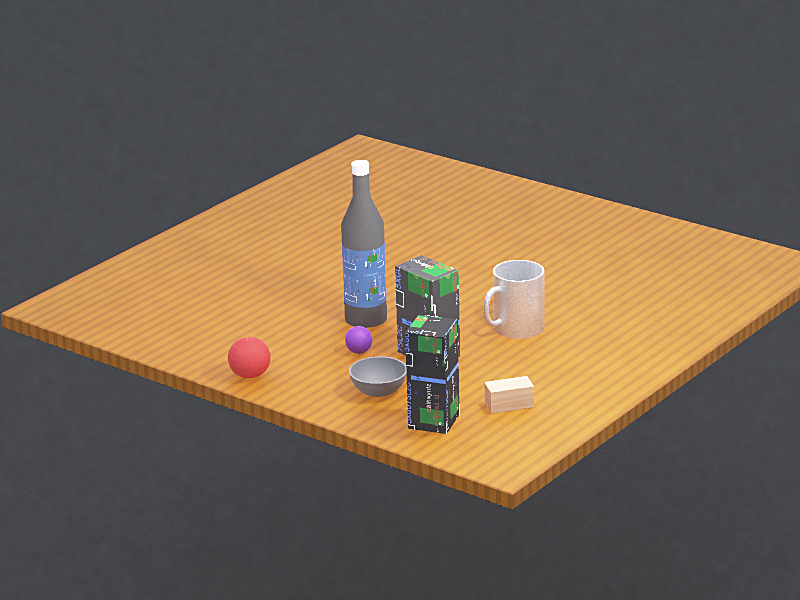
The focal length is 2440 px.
1. What's the camera's distance to the mug seen at x=516, y=299? Answer in metres. Leave out the unit.
4.25
2. Order the box seen at x=432, y=373 and the surface at x=550, y=180 by distance to the camera: which is closest?
box seen at x=432, y=373
3. So which is further, the surface at x=602, y=388 or the surface at x=2, y=369?
surface at x=2, y=369
